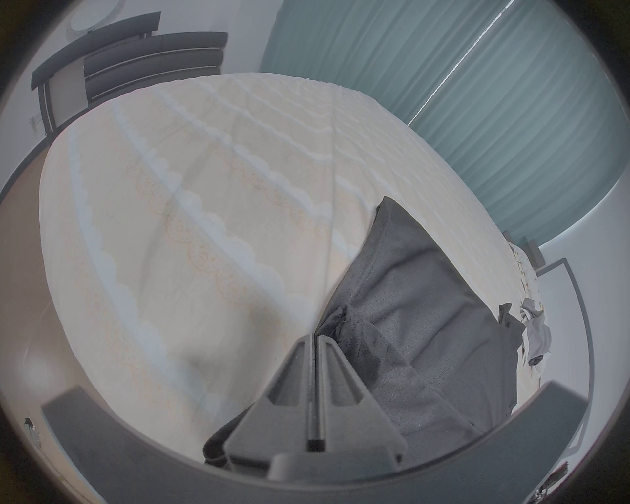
how about pixel [221, 335], is it farther than 5.6 in from the camera
Answer yes or no.
no
Please give distance of pixel [269, 278] from pixel [221, 335]. Reply in plain English.
Estimated: 1.8 in.
I'm trying to figure out if pixel [198, 269] or pixel [358, 139] is closer to the camera. Which? Reply in plain English.
Pixel [198, 269] sits closer.
Report the depth value at pixel [446, 214]. Reply in plain English.
Roughly 12.7 in from the viewpoint.
Give the 3D distance separating pixel [446, 214] and pixel [463, 220]. Reply in plain English.
I'd say 5.2 in.
Give the depth of pixel [463, 220] relative to the camera. Reply in plain English.
About 14.9 in.
Need depth of pixel [159, 208] from the camera. Reply in plain English.
Looks like 3.8 in.
Say the depth of pixel [269, 278]. Reply in plain English.
4.4 in, roughly.
